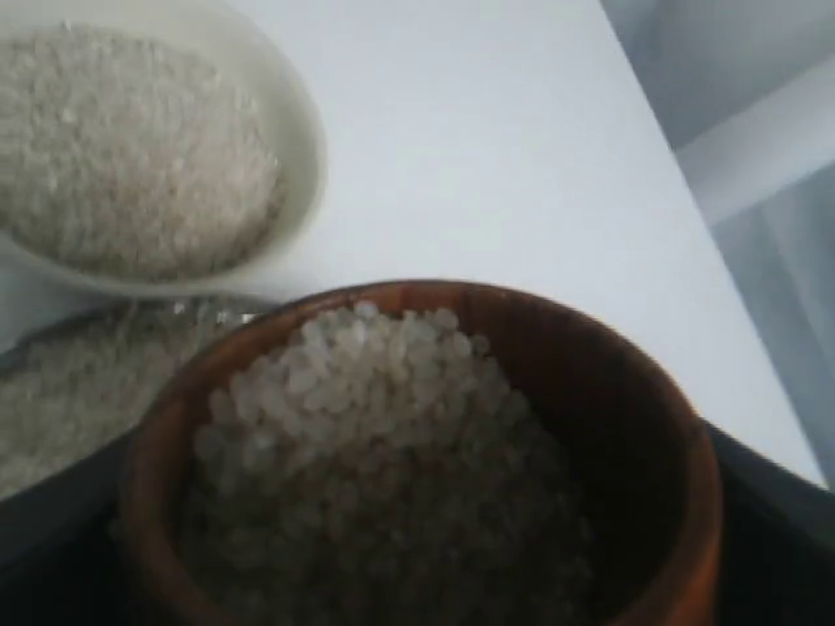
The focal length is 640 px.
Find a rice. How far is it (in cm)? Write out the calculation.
Location: (358, 433)
Edges: (197, 464), (566, 463)
Span in pixels = √((566 - 197)² + (464 - 463)²) = 369 px
Physical span ≈ 6.0 cm
Depth = focal length · physical span / span in pixels = 640 · 6.0 / 369 = 10.4 cm
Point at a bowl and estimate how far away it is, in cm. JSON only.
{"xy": [642, 459], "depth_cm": 9.7}
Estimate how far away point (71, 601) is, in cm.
7.3
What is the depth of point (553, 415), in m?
0.114
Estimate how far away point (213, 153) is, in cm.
23.2
